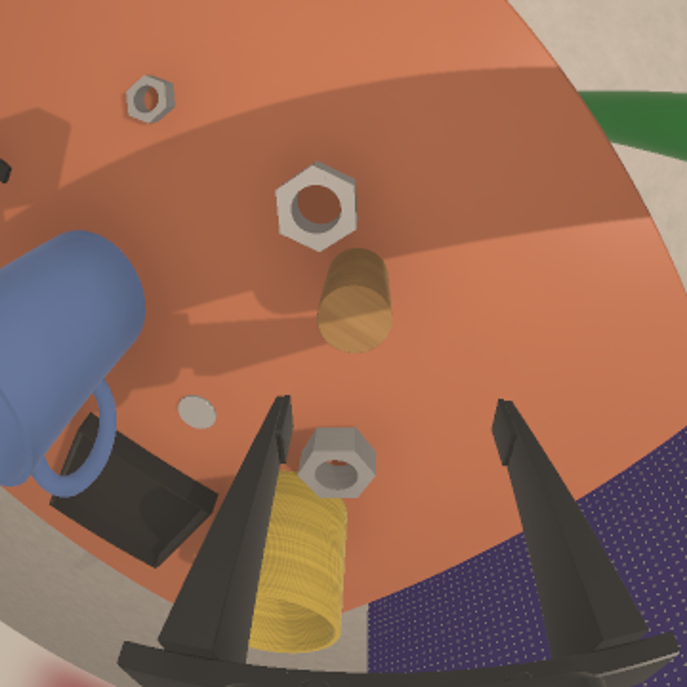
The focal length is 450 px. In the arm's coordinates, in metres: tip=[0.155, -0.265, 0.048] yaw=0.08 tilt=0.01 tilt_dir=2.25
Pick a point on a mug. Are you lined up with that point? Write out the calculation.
Mug: at (300, 571)
Spot straight below the gripper: (387, 307)
Error right in the image ≈ -0.042 m
Error up in the image ≈ -0.119 m
Image right, in the arm's axes = (cos(yaw), sin(yaw)) = (cos(0.08), sin(0.08)) = (0.997, 0.080)
Image up, in the arm's axes = (-sin(yaw), cos(yaw)) = (-0.080, 0.997)
Move = error right · image right + error up · image up = -0.042 · (0.997, 0.080) + (-0.119) · (-0.080, 0.997) = (-0.032, -0.122) m
New position = tip + move = (0.155, -0.265) + (-0.032, -0.122) = (0.123, -0.387) m
Length of the move = √((-0.032)² + (-0.122)²) = 0.126 m
Lined up (within 0.02 m)? 0.126 ≥ 0.02, so no
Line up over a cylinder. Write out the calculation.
Cylinder: at (355, 302)
Spot straight below the gripper: (387, 307)
Error right in the image ≈ -0.014 m
Error up in the image ≈ 0.023 m
Image right, in the arm's axes = (cos(yaw), sin(yaw)) = (cos(0.08), sin(0.08)) = (0.997, 0.080)
Image up, in the arm's axes = (-sin(yaw), cos(yaw)) = (-0.080, 0.997)
Move = error right · image right + error up · image up = -0.014 · (0.997, 0.080) + 0.023 · (-0.080, 0.997) = (-0.016, 0.022) m
New position = tip + move = (0.155, -0.265) + (-0.016, 0.022) = (0.139, -0.243) m
Length of the move = √((-0.016)² + 0.022²) = 0.027 m
Lined up to begin with (within 0.02 m)? 0.027 ≥ 0.02, so no
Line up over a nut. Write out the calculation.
Nut: at (308, 228)
Spot straight below the gripper: (387, 307)
Error right in the image ≈ -0.036 m
Error up in the image ≈ 0.042 m
Image right, in the arm's axes = (cos(yaw), sin(yaw)) = (cos(0.08), sin(0.08)) = (0.997, 0.080)
Image up, in the arm's axes = (-sin(yaw), cos(yaw)) = (-0.080, 0.997)
Move = error right · image right + error up · image up = -0.036 · (0.997, 0.080) + 0.042 · (-0.080, 0.997) = (-0.039, 0.039) m
New position = tip + move = (0.155, -0.265) + (-0.039, 0.039) = (0.116, -0.226) m
Length of the move = √((-0.039)² + 0.039²) = 0.055 m
Lined up to begin with (within 0.02 m)? 0.055 ≥ 0.02, so no
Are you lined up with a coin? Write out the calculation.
Coin: at (197, 411)
Spot straight below the gripper: (387, 307)
Error right in the image ≈ -0.108 m
Error up in the image ≈ -0.068 m
Image right, in the arm's axes = (cos(yaw), sin(yaw)) = (cos(0.08), sin(0.08)) = (0.997, 0.080)
Image up, in the arm's axes = (-sin(yaw), cos(yaw)) = (-0.080, 0.997)
Move = error right · image right + error up · image up = -0.108 · (0.997, 0.080) + (-0.068) · (-0.080, 0.997) = (-0.102, -0.076) m
New position = tip + move = (0.155, -0.265) + (-0.102, -0.076) = (0.053, -0.341) m
Length of the move = √((-0.102)² + (-0.076)²) = 0.127 m
Lined up (within 0.02 m)? 0.127 ≥ 0.02, so no
